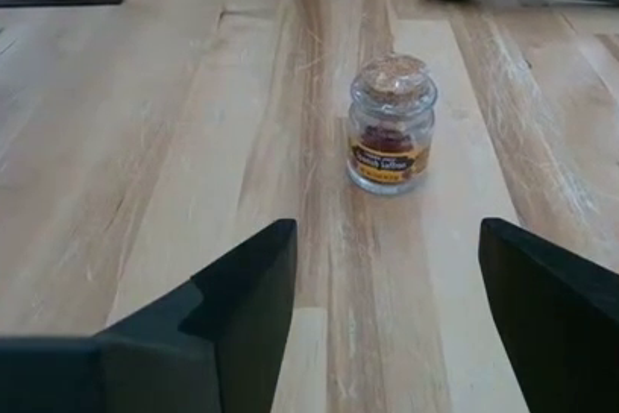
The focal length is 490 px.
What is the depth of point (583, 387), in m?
0.070
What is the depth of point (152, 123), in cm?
28.7
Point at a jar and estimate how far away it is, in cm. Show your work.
Pixel: (393, 87)
Endpoints: (386, 194), (396, 54)
Apparent size = √((396 - 386)² + (194 - 54)²) = 140 px
True size ≈ 6.7 cm
Distance = focal length × true size / apparent size = 490 × 6.7 / 140 = 23.4 cm
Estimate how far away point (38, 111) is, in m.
0.294
